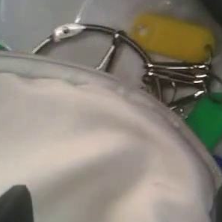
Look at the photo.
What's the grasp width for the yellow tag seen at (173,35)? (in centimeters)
about 2.2 cm
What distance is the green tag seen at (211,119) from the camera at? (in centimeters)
about 20.3 cm
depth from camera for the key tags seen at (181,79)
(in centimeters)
about 20.3 cm
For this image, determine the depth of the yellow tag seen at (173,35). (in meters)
about 0.202 m
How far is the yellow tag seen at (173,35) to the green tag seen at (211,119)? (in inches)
about 2.0 in
